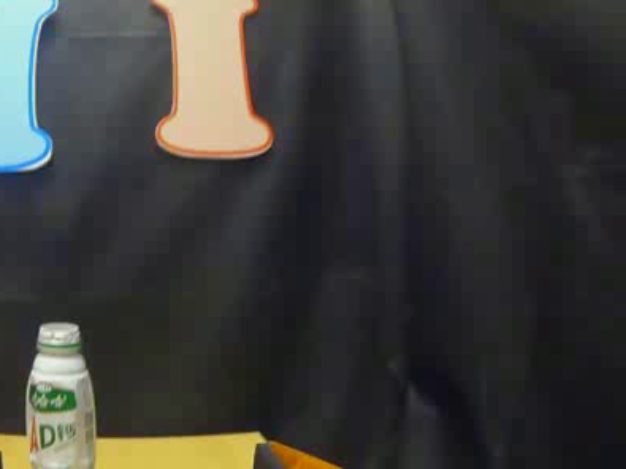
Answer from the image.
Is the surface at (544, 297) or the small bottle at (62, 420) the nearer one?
The small bottle at (62, 420).
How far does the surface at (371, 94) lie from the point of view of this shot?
76.5 cm.
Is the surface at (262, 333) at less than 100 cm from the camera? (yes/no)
Yes.
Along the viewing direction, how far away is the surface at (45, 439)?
35.7 cm.
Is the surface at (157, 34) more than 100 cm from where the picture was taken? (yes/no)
No.
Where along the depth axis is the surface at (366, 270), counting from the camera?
75.4 cm.
